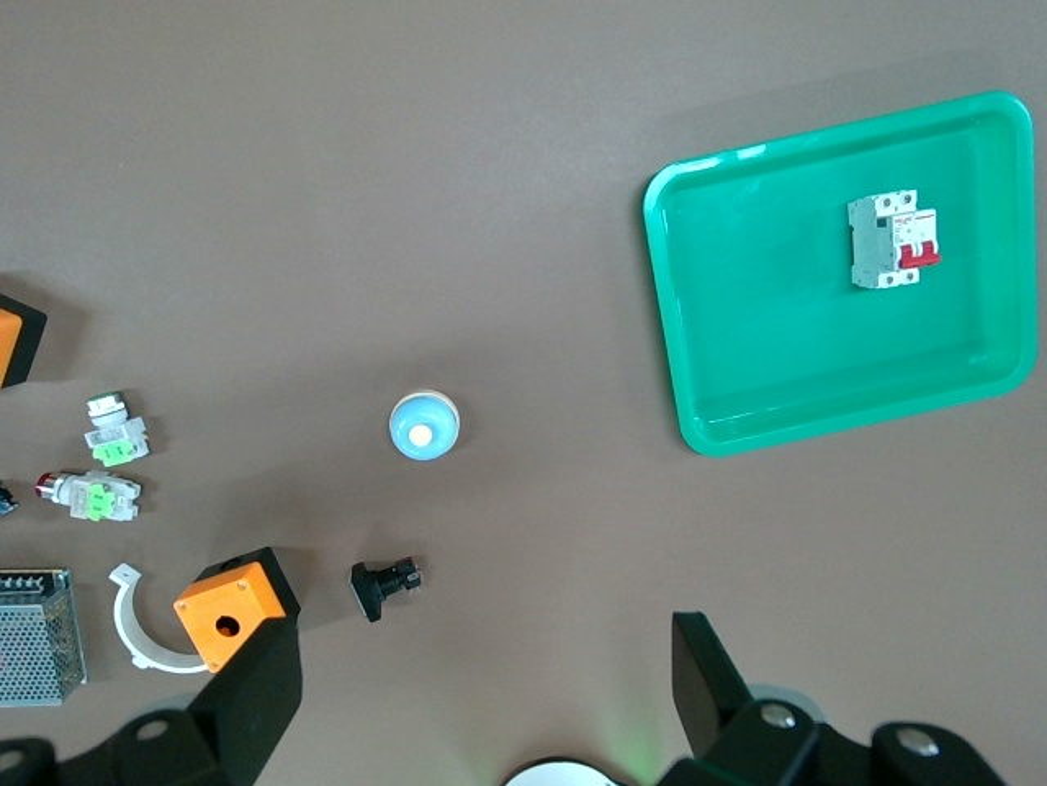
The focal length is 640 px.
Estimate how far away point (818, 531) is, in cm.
63.6
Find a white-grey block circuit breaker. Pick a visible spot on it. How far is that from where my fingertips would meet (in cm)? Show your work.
Where the fingertips would meet: at (485, 626), depth ≈ 16.4 cm
White-grey block circuit breaker: at (892, 233), depth ≈ 51.1 cm
Forward = object depth − fingertip depth = 51.1 − 16.4 = 34.7 cm
Right of the fingertips ≈ 30.8 cm
Down from the fingertips ≈ -19.2 cm
Distance = √(forward² + right² + down²) = √(34.7² + 30.8² + (-19.2)²) = 50.2 cm
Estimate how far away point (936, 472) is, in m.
0.626
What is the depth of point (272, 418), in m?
0.589
